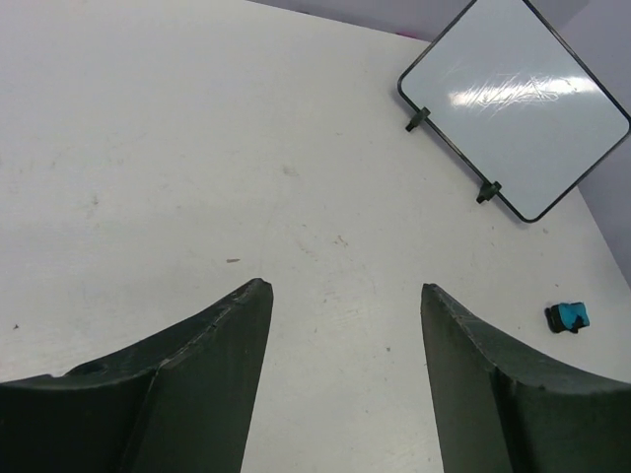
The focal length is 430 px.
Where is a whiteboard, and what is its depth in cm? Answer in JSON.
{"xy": [527, 115], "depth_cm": 61.5}
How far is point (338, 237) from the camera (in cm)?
48.1
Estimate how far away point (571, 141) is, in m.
0.621
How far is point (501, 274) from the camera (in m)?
0.603
